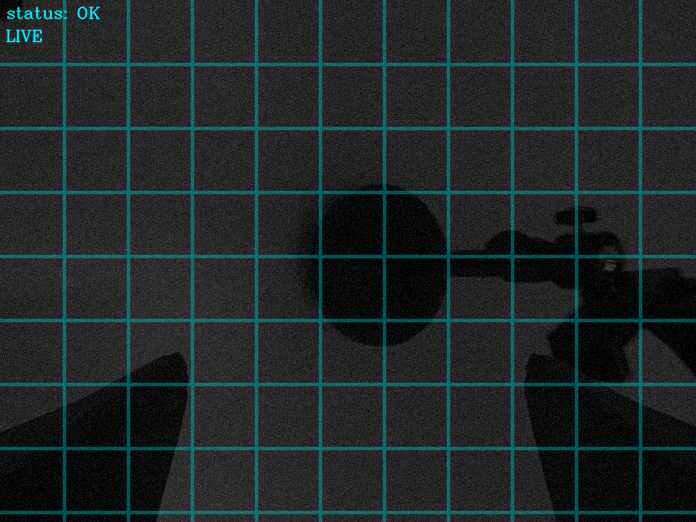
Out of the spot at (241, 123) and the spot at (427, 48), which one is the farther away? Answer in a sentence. The spot at (427, 48) is deeper.
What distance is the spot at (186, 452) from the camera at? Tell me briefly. Somewhere near 13.5 in.
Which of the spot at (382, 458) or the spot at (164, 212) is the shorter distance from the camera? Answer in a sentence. The nearer one is the spot at (164, 212).
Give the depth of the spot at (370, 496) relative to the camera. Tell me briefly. 16.4 in.
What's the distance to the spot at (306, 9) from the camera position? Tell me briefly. 15.9 in or so.
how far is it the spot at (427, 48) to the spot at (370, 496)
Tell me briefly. Looks like 13.7 in.
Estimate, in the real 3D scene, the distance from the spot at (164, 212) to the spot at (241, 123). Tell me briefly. 3.1 in or so.
